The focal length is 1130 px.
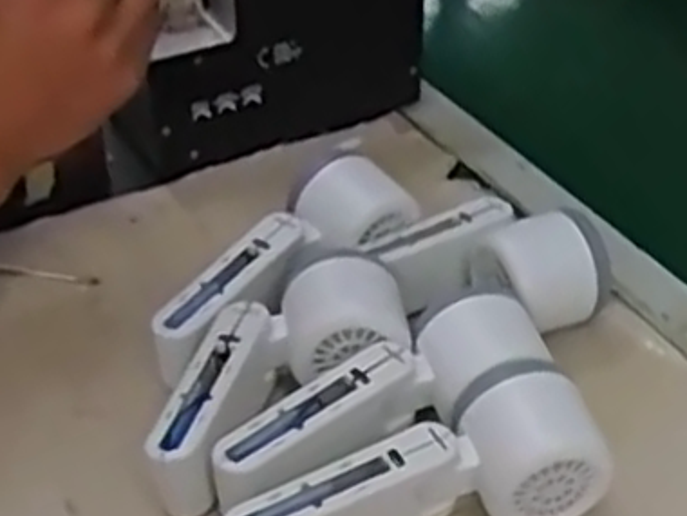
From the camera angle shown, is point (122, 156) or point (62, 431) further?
point (122, 156)

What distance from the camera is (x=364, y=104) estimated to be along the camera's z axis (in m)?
0.706

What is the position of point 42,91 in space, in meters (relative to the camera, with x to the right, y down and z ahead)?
(-0.139, -0.076, 0.537)

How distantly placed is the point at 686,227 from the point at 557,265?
5.593ft

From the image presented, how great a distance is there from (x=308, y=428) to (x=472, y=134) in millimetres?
303

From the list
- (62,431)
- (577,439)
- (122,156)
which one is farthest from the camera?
(122,156)

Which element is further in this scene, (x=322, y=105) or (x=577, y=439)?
(x=322, y=105)

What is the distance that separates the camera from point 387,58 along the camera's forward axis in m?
0.696

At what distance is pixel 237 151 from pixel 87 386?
0.195 m

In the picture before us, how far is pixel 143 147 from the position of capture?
2.128ft

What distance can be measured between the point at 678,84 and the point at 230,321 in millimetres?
1630

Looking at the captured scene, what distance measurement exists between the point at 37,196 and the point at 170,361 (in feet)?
0.546

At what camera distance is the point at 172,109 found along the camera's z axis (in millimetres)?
639

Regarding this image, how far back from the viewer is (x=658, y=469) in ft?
1.640

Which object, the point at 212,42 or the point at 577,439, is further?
the point at 212,42

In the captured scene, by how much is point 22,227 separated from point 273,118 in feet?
0.522

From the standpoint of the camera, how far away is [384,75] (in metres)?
0.702

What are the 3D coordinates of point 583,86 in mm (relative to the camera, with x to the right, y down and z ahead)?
(438, -312, 2064)

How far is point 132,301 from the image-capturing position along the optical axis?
22.94 inches

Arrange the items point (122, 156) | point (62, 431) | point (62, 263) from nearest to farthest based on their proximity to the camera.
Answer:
1. point (62, 431)
2. point (62, 263)
3. point (122, 156)

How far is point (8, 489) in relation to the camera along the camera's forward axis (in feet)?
1.599

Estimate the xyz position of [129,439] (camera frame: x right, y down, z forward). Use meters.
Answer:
(-0.097, 0.082, 0.513)

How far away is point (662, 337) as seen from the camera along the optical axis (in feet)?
1.883
